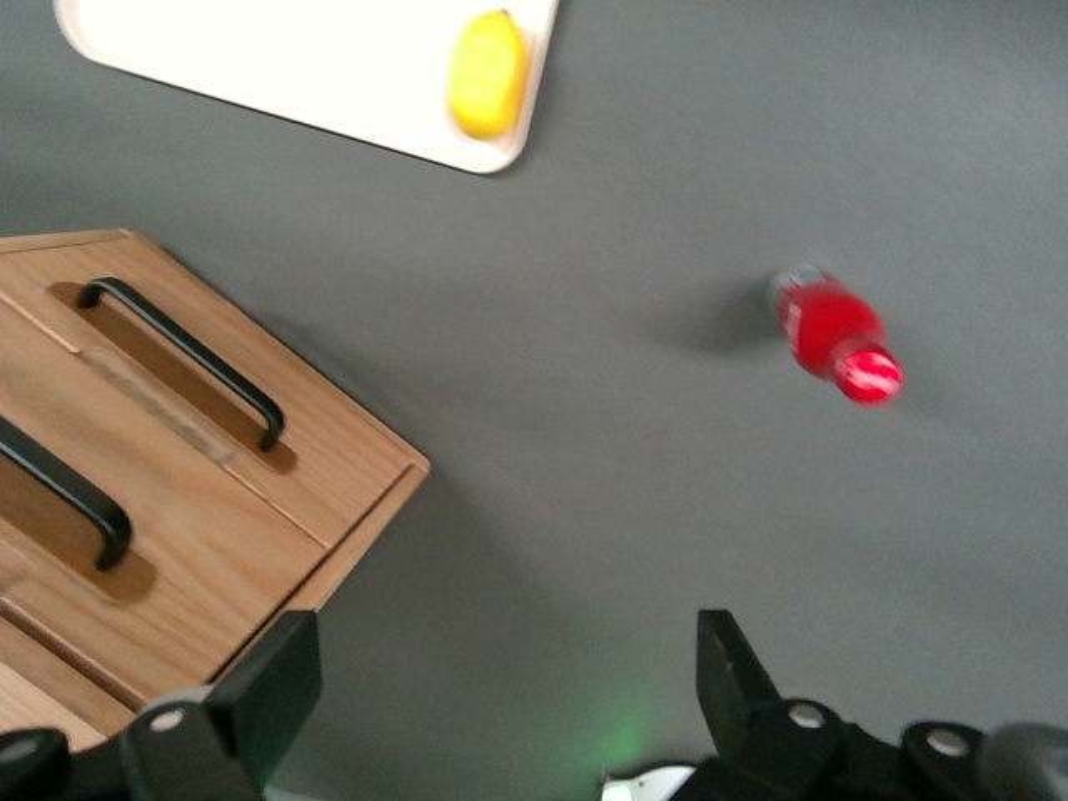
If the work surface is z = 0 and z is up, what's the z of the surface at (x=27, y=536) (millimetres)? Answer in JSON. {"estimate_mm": 292}
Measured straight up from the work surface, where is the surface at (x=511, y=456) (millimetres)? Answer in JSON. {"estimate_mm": 0}
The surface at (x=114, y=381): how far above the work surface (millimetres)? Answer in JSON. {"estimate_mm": 167}
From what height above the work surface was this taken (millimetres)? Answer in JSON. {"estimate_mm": 510}
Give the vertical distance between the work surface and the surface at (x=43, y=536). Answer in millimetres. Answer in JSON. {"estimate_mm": 288}
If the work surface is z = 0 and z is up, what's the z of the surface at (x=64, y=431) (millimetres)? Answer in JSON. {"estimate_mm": 224}
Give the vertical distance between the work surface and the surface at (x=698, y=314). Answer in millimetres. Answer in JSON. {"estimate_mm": 0}
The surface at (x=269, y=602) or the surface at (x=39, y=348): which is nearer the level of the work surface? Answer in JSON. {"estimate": "surface at (x=39, y=348)"}
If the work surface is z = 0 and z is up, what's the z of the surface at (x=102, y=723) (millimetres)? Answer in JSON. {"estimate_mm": 340}
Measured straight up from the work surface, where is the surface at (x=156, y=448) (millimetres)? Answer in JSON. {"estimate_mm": 193}
